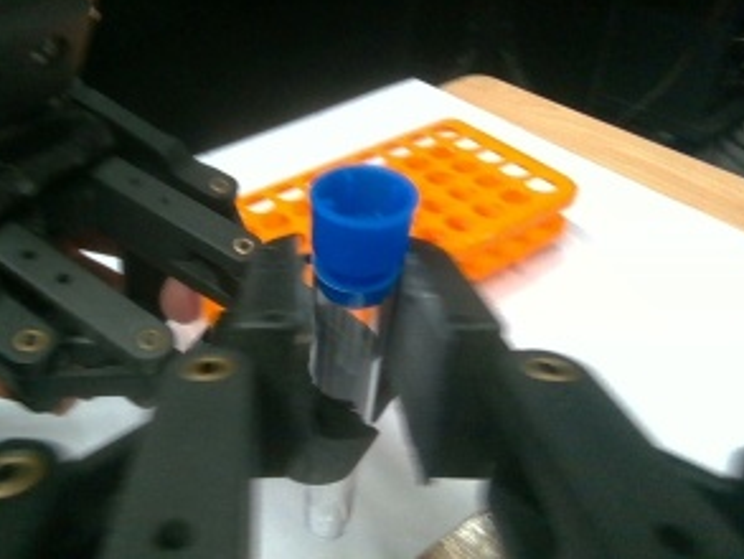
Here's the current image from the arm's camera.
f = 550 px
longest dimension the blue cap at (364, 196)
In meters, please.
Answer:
0.020
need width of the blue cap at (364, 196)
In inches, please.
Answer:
0.5
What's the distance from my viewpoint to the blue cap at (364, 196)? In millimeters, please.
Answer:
78
